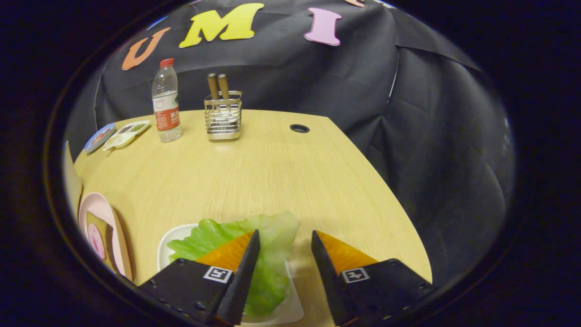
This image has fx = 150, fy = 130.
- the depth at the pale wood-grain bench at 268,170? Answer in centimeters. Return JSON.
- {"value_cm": 27.4}
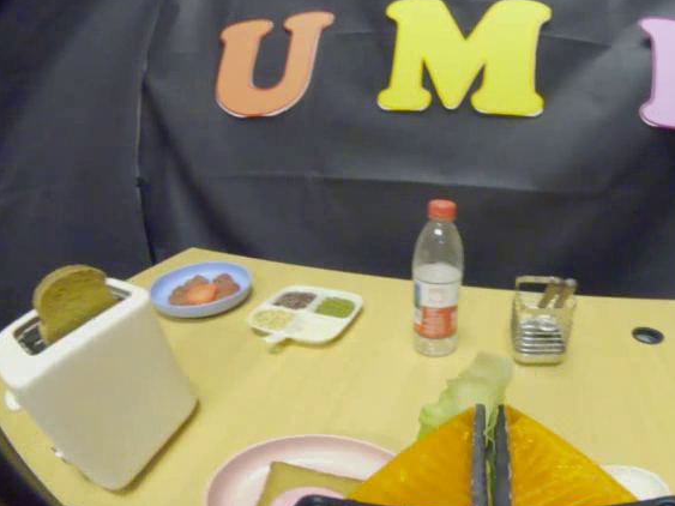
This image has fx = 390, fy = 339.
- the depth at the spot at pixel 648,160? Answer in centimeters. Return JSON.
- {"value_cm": 59.3}
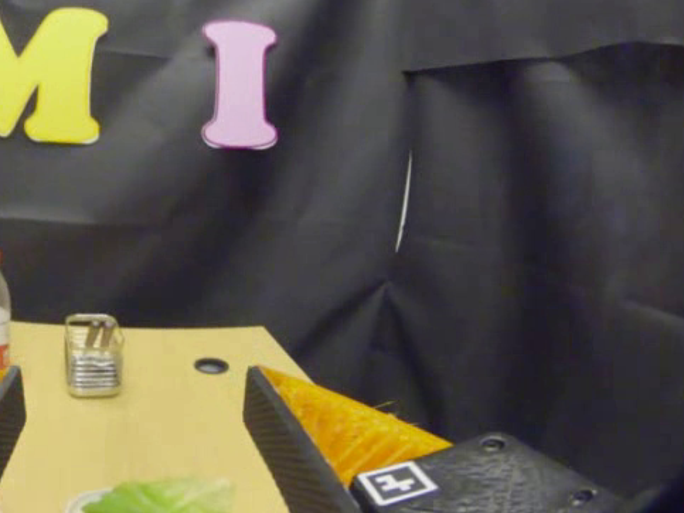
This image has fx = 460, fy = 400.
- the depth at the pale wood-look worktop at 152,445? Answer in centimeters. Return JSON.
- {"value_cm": 48.5}
